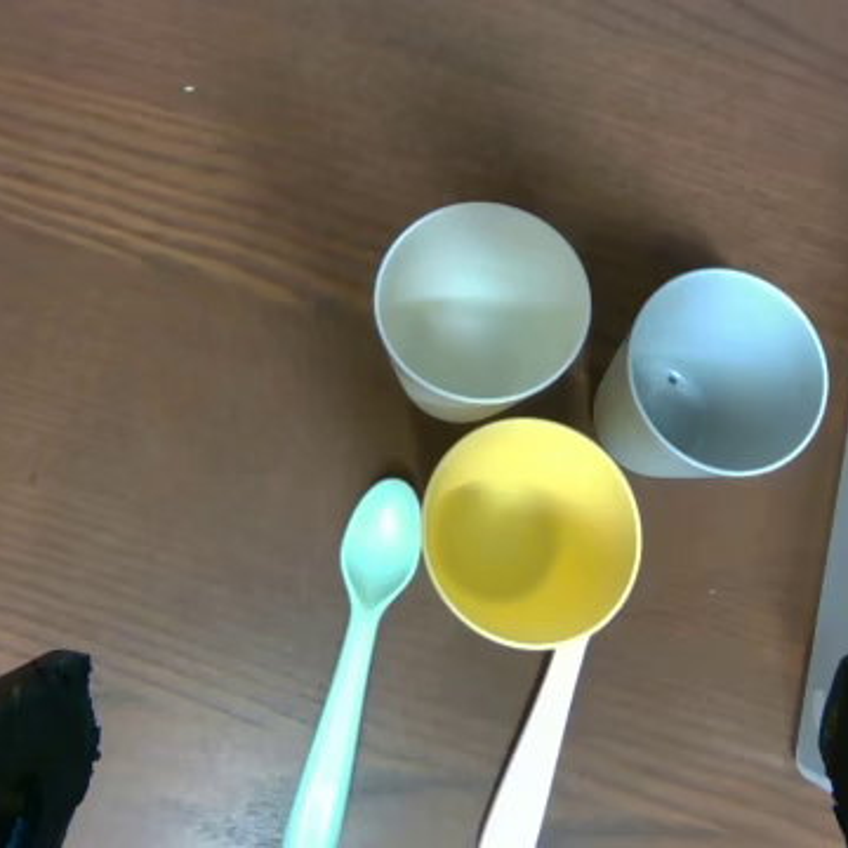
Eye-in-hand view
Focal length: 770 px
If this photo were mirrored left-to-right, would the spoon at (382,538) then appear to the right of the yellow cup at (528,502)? yes
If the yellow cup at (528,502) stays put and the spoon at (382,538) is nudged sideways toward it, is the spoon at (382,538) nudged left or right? right
